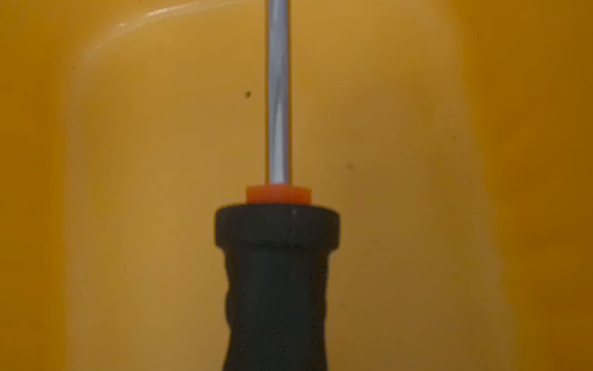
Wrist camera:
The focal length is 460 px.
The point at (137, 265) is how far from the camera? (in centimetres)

14.4 centimetres

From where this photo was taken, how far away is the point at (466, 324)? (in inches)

5.4 inches

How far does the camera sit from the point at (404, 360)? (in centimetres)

13.5 centimetres

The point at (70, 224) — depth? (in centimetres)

14.8 centimetres

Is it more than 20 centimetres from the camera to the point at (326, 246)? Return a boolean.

false

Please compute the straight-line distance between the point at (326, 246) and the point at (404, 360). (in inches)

2.4 inches

